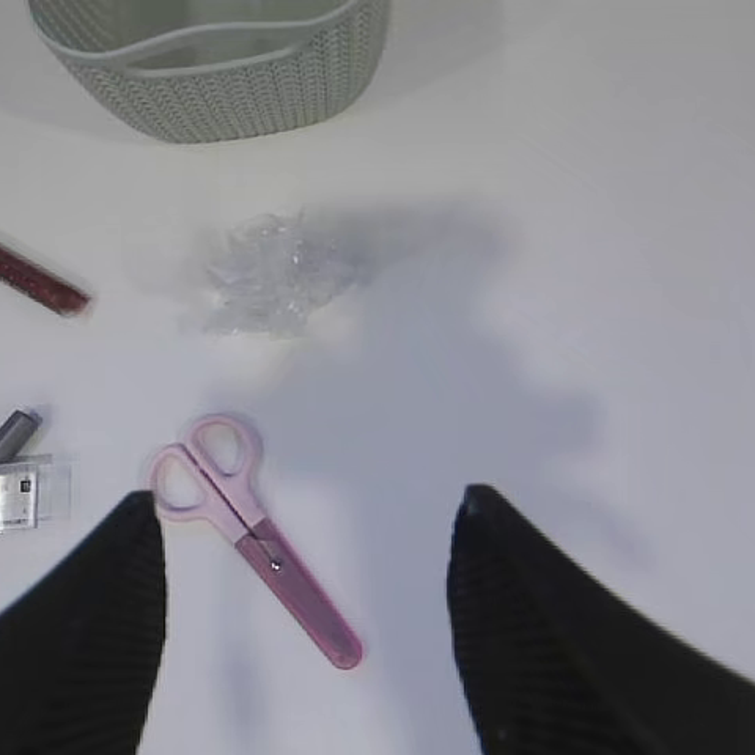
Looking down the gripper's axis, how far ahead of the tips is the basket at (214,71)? 9.3 inches.
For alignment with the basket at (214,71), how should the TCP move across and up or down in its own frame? 1.2 inches to the left / 1.8 inches up.
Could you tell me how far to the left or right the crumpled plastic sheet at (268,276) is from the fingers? 0.5 inches to the left.
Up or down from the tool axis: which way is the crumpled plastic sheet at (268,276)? Down.
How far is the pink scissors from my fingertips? 8.7 inches.
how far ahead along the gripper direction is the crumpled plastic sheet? 10.0 inches.
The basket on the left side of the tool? Yes.
